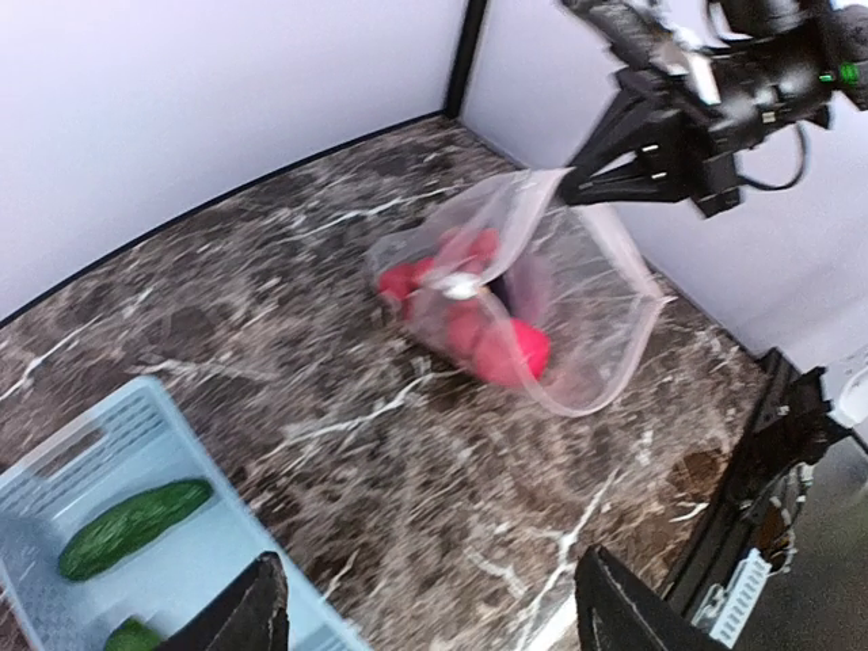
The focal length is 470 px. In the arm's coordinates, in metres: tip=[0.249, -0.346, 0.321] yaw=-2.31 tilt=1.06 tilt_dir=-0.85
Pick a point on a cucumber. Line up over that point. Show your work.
Cucumber: at (137, 521)
Where the gripper would land: (366, 608)
Gap right in the picture ≈ -0.197 m
Gap up in the picture ≈ 0.047 m
Picture right, in the arm's axes = (cos(yaw), sin(yaw)) = (cos(-2.31), sin(-2.31)) = (-0.674, -0.739)
Picture up, in the arm's axes = (-sin(yaw), cos(yaw)) = (0.739, -0.674)
Move = gap right × picture right + gap up × picture up = -0.197 × (-0.674, -0.739) + 0.047 × (0.739, -0.674) = (0.168, 0.114) m
Target = tip + move = (0.249, -0.346) + (0.168, 0.114) = (0.417, -0.232) m
Distance to move = √(0.168² + 0.114²) = 0.203 m
Lined up before the move (within 0.02 m)? 0.203 ≥ 0.02, so no
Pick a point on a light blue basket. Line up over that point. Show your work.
Light blue basket: at (130, 444)
Where the gripper would land: (366, 608)
Gap right in the picture ≈ -0.226 m
Gap up in the picture ≈ 0.119 m
Picture right, in the arm's axes = (cos(yaw), sin(yaw)) = (cos(-2.31), sin(-2.31)) = (-0.674, -0.739)
Picture up, in the arm's axes = (-sin(yaw), cos(yaw)) = (0.739, -0.674)
Move = gap right × picture right + gap up × picture up = -0.226 × (-0.674, -0.739) + 0.119 × (0.739, -0.674) = (0.240, 0.087) m
Target = tip + move = (0.249, -0.346) + (0.240, 0.087) = (0.489, -0.259) m
Distance to move = √(0.240² + 0.087²) = 0.255 m
Lined up before the move (within 0.02 m)? 0.255 ≥ 0.02, so no
